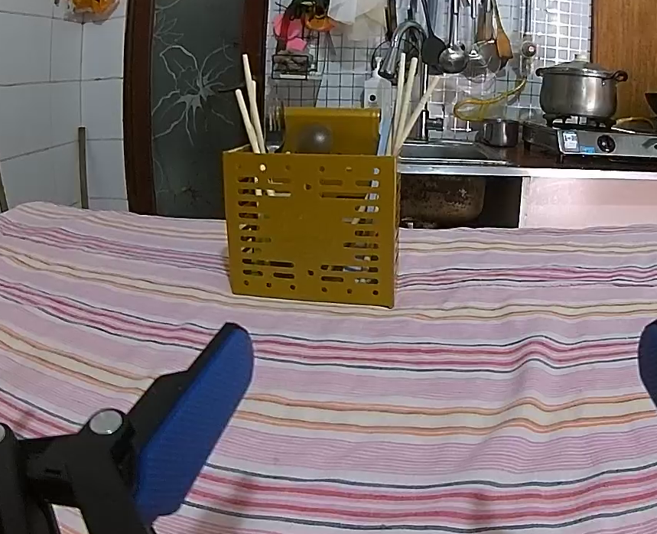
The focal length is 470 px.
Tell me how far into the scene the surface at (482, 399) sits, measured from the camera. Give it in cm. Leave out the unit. 26.8
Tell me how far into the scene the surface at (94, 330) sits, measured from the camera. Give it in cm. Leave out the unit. 35.4
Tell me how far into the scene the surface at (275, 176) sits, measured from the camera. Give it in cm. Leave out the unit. 38.7
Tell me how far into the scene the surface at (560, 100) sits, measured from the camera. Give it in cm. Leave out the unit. 117.7
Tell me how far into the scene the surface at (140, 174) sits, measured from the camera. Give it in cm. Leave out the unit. 183.6
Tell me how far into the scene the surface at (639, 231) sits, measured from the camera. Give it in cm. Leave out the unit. 50.9
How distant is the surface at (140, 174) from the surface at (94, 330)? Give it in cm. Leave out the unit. 165.0
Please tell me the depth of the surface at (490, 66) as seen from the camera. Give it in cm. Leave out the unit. 143.6
